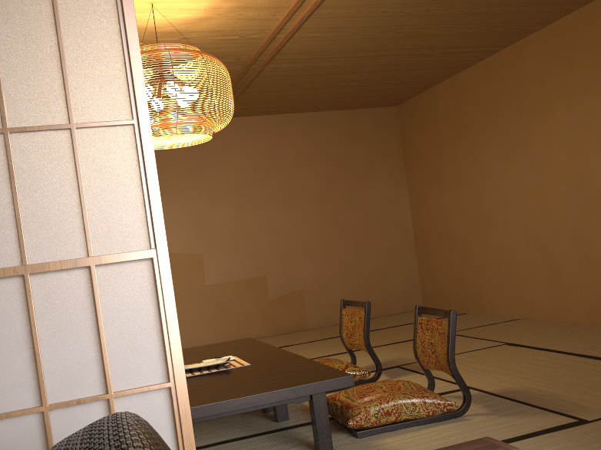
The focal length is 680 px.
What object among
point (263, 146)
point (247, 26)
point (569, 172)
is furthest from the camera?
point (263, 146)

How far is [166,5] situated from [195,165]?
348 centimetres

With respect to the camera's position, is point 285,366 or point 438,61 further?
point 438,61

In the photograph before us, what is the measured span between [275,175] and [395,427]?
4828 mm

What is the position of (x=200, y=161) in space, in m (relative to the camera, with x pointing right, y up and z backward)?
(-1.10, 0.70, -7.56)

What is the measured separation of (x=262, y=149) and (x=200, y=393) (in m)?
4.96

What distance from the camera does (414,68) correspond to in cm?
654

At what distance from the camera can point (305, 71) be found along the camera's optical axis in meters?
6.12

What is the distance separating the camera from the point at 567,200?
5654 mm

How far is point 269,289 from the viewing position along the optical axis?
7.70 m

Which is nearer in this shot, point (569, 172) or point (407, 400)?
point (407, 400)

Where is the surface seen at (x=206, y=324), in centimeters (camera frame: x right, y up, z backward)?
(-103, -110, -745)

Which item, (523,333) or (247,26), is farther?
(523,333)

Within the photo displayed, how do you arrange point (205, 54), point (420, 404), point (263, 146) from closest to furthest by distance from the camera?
point (420, 404), point (205, 54), point (263, 146)

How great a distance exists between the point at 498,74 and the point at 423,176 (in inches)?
71.0

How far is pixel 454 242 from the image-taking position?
7.42m

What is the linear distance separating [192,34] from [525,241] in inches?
138

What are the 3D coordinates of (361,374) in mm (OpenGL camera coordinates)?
(396, -978, -4398)

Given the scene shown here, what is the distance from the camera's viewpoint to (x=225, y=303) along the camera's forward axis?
24.7ft

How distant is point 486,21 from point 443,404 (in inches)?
128

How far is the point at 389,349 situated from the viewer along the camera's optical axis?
568 cm

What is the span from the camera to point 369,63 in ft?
20.1

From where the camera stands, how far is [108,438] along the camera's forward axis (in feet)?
2.67
